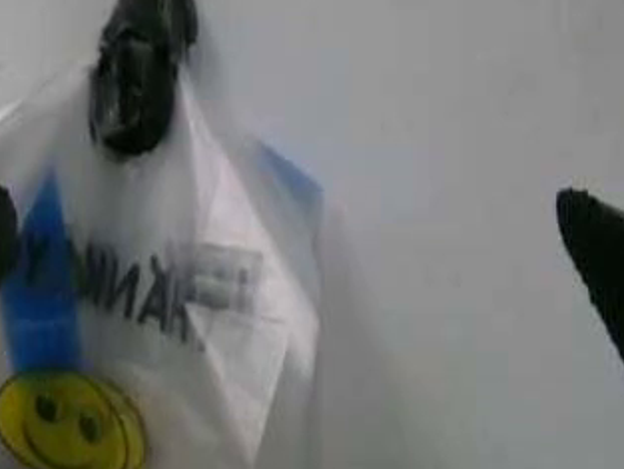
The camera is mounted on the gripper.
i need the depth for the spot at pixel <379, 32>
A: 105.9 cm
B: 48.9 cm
B
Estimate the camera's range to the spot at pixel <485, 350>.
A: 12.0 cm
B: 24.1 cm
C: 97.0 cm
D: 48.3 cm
D
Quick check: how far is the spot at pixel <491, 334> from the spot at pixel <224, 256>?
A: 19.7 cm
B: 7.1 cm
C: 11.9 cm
A
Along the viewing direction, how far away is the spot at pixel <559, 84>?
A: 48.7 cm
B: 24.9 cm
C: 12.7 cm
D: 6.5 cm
A
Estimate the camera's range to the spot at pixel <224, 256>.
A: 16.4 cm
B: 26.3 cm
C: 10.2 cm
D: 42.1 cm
D
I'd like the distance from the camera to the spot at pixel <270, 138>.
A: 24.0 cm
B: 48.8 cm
B
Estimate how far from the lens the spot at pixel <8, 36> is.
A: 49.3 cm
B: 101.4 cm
A
